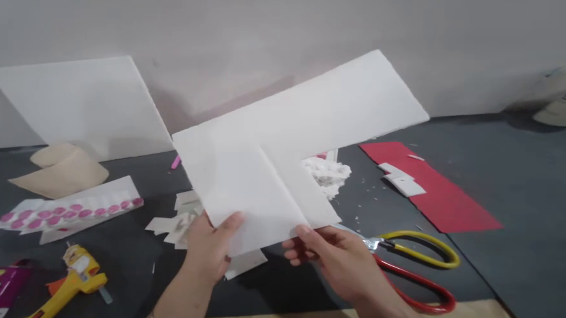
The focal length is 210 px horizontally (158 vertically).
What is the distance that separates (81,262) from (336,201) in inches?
18.08

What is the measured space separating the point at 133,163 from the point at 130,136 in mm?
95

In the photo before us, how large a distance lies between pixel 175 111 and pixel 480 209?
68.3 centimetres

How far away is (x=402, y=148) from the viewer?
23.09 inches

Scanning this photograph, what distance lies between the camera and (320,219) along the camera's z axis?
0.919 ft

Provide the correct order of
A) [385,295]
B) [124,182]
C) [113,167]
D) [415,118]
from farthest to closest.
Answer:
[113,167], [124,182], [415,118], [385,295]

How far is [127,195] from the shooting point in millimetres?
382

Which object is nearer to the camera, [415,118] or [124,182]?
[415,118]

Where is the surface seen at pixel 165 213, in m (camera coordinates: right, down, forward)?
(-0.230, 0.142, 0.366)

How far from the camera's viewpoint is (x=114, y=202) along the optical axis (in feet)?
1.160

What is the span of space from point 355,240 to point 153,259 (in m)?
0.308

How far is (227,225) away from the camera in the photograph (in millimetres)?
248

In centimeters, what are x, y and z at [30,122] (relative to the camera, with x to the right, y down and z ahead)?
(-57.1, -11.3, 36.4)

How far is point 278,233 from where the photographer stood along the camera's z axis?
26.6 centimetres

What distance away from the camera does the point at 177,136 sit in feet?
0.923

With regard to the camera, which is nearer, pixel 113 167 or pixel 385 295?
pixel 385 295

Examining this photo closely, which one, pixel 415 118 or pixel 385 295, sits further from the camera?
pixel 415 118

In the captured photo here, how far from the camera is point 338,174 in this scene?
452 millimetres

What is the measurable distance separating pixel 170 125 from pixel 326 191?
431mm

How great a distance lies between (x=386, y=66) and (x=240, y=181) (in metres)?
0.285

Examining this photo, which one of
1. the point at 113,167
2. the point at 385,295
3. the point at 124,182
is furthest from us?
the point at 113,167

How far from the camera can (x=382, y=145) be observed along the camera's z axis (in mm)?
599

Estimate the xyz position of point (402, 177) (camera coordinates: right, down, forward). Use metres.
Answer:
(0.237, 0.050, 0.491)
